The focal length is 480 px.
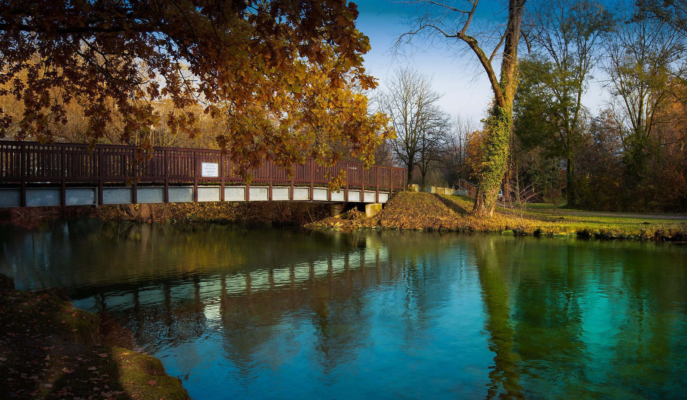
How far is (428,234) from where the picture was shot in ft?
79.9

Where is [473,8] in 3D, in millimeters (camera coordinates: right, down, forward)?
(6240, -9143, 23047)

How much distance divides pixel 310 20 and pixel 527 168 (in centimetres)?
4092

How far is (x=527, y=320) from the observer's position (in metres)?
9.38

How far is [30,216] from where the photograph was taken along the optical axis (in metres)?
33.8

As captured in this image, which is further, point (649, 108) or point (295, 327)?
point (649, 108)

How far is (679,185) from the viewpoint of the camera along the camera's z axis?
26109 millimetres

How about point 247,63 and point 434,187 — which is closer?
point 247,63

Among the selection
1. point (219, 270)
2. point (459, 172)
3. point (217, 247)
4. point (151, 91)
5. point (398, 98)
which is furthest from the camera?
point (459, 172)

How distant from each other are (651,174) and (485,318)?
2427cm

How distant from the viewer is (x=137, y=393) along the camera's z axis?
5316 mm

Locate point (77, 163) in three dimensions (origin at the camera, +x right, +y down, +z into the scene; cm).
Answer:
(-856, -119, 1554)

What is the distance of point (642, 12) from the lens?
24750mm

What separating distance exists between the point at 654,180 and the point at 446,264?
63.5 feet

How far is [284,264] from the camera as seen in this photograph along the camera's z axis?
52.7ft

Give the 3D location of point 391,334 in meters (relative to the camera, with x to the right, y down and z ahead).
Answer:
(0.87, 2.41, 8.64)

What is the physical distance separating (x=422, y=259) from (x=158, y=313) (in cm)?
925

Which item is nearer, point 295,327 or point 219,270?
point 295,327

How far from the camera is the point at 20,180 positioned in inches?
552

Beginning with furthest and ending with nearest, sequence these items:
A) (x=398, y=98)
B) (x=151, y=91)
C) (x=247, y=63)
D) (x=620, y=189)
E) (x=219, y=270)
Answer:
1. (x=398, y=98)
2. (x=620, y=189)
3. (x=219, y=270)
4. (x=151, y=91)
5. (x=247, y=63)

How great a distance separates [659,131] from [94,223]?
38.8 m

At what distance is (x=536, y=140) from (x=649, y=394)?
99.1ft

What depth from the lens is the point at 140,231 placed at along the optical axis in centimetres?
2711
